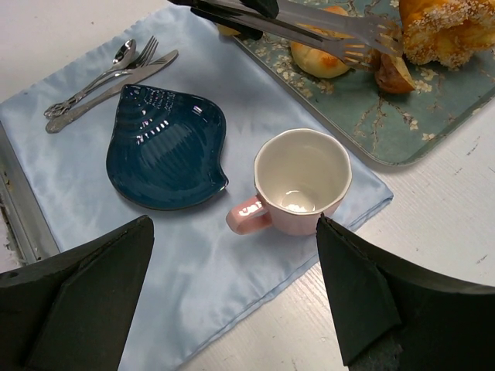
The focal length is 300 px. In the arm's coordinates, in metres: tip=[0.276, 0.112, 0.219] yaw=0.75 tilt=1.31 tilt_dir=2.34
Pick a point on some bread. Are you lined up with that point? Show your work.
Bread: pixel (393, 73)
Spot straight below the gripper: (256, 280)
Error right in the image ≈ 0.171 m
Error up in the image ≈ 0.236 m
Image right, in the arm's axes = (cos(yaw), sin(yaw)) = (cos(0.75), sin(0.75)) = (0.732, 0.682)
Image up, in the arm's axes = (-sin(yaw), cos(yaw)) = (-0.682, 0.732)
Move = error right · image right + error up · image up = 0.171 · (0.732, 0.682) + 0.236 · (-0.682, 0.732) = (-0.036, 0.289) m
Goal = tip + move = (0.276, 0.112) + (-0.036, 0.289) = (0.240, 0.401) m
Distance to move = √((-0.036)² + 0.289²) = 0.291 m
Lined up (within 0.02 m)? 0.291 ≥ 0.02, so no
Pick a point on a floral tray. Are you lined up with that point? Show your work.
Floral tray: pixel (434, 107)
Spot straight below the gripper: (256, 280)
Error right in the image ≈ 0.232 m
Error up in the image ≈ 0.214 m
Image right, in the arm's axes = (cos(yaw), sin(yaw)) = (cos(0.75), sin(0.75)) = (0.732, 0.682)
Image up, in the arm's axes = (-sin(yaw), cos(yaw)) = (-0.682, 0.732)
Move = error right · image right + error up · image up = 0.232 · (0.732, 0.682) + 0.214 · (-0.682, 0.732) = (0.024, 0.315) m
Goal = tip + move = (0.276, 0.112) + (0.024, 0.315) = (0.300, 0.427) m
Distance to move = √(0.024² + 0.315²) = 0.316 m
Lined up (within 0.02 m)? 0.316 ≥ 0.02, so no
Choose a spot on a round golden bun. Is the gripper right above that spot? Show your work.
Round golden bun: pixel (321, 56)
Spot straight below the gripper: (256, 280)
Error right in the image ≈ 0.089 m
Error up in the image ≈ 0.282 m
Image right, in the arm's axes = (cos(yaw), sin(yaw)) = (cos(0.75), sin(0.75)) = (0.732, 0.682)
Image up, in the arm's axes = (-sin(yaw), cos(yaw)) = (-0.682, 0.732)
Move = error right · image right + error up · image up = 0.089 · (0.732, 0.682) + 0.282 · (-0.682, 0.732) = (-0.127, 0.267) m
Goal = tip + move = (0.276, 0.112) + (-0.127, 0.267) = (0.149, 0.379) m
Distance to move = √((-0.127)² + 0.267²) = 0.296 m
Lined up (within 0.02 m)? 0.296 ≥ 0.02, so no
